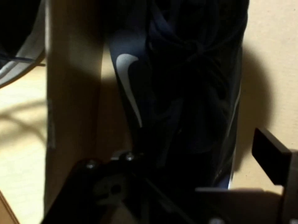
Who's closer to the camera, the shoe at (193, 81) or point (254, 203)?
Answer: point (254, 203)
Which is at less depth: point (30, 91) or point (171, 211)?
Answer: point (171, 211)
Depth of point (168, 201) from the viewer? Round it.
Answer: about 8 cm
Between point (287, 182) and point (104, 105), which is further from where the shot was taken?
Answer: point (104, 105)
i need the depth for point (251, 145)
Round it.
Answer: about 25 cm
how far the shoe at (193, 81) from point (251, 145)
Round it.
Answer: about 16 cm
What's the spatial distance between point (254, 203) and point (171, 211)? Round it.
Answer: about 3 cm
